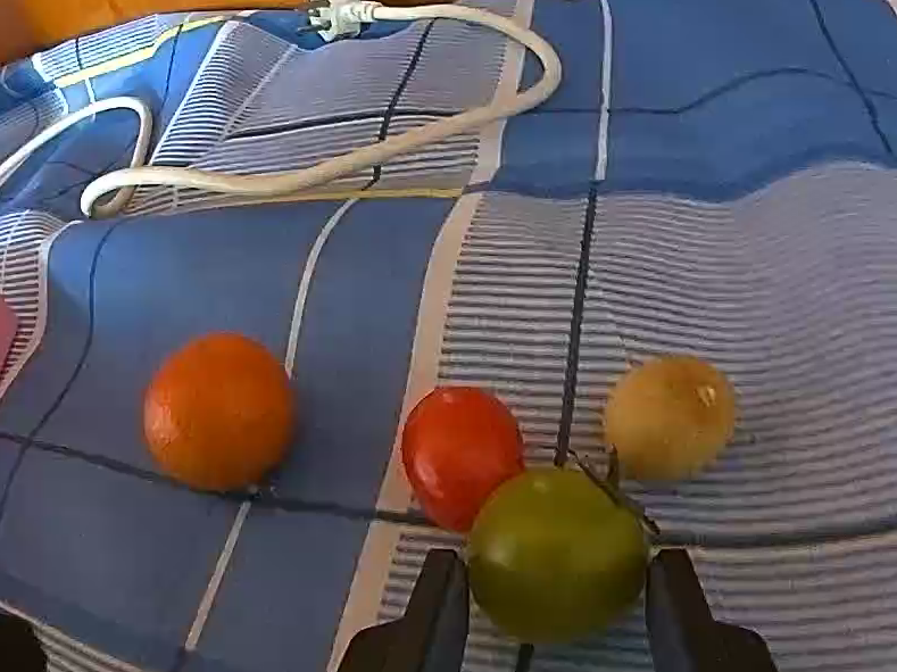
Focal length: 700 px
With a dark bar growing down from the image's top, would the green tomato at x=557, y=550 stay uncovered longer than the pale yellow onion-like ball?
1) yes 2) no
-> 1
To help a person at the camera spot the red tomato at x=461, y=456, should I tell them it's right or left of the pale yellow onion-like ball?
1) right 2) left
-> 2
Horizontally in the camera view, the space between the orange at x=219, y=411 and the pale yellow onion-like ball lies on which side of the pale yellow onion-like ball, left or right?
1) left 2) right
-> 1
To spot the orange at x=219, y=411 near the end of an edge-to-edge sweep of the photo, should the sweep begin at the right or left edge?
1) left 2) right
-> 2
